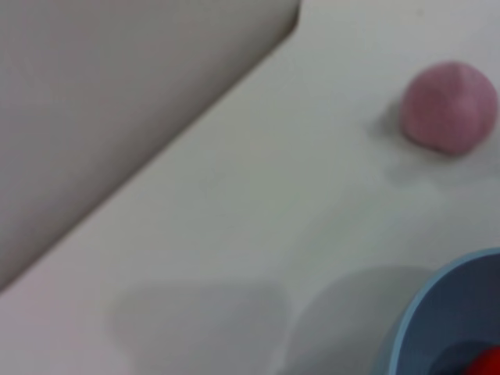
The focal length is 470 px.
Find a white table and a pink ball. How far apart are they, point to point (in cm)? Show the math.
White table: at (258, 235), depth ≈ 31.9 cm
Pink ball: at (449, 106), depth ≈ 31.6 cm
Offset across the image ≈ 15.2 cm
Depth offset = 31.9 - 31.6 = 0.3 cm
Total distance = sqrt(offset across the image^2 + depth offset^2) = sqrt(15.2^2 + 0.3^2) = 15.2 cm
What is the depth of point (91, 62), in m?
0.30
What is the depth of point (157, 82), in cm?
35.7
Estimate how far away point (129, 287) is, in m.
0.31
